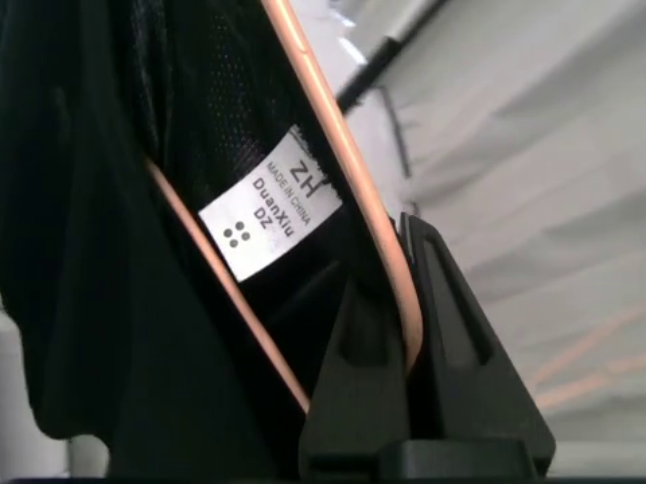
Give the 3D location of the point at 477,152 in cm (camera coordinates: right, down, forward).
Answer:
(51.9, -30.1, 143.1)

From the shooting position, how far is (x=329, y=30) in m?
1.826

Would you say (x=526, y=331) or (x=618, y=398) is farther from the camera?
(x=526, y=331)

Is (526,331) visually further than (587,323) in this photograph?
Yes

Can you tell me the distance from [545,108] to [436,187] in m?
0.462

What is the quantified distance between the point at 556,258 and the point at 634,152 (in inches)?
13.81

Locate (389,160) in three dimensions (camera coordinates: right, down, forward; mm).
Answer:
(268, -324, 1728)

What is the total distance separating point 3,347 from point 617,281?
51.60 inches

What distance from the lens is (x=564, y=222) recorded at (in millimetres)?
1190

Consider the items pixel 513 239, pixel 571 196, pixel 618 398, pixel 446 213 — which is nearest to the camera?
pixel 618 398

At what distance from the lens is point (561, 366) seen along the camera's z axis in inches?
46.33

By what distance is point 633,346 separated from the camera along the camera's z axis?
1.011 metres

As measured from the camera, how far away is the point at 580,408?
3.607ft

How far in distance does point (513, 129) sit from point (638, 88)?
0.361m

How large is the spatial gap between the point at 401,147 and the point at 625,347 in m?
1.078

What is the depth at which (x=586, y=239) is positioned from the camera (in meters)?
1.137

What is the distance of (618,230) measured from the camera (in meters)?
1.059

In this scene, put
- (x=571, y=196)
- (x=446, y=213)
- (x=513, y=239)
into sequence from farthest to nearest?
1. (x=446, y=213)
2. (x=513, y=239)
3. (x=571, y=196)

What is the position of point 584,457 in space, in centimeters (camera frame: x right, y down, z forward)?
(66.6, 55.1, 105.0)

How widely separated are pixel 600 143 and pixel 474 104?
46.7cm

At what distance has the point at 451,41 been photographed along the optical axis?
5.022 feet

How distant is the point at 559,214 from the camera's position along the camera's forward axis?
3.945ft
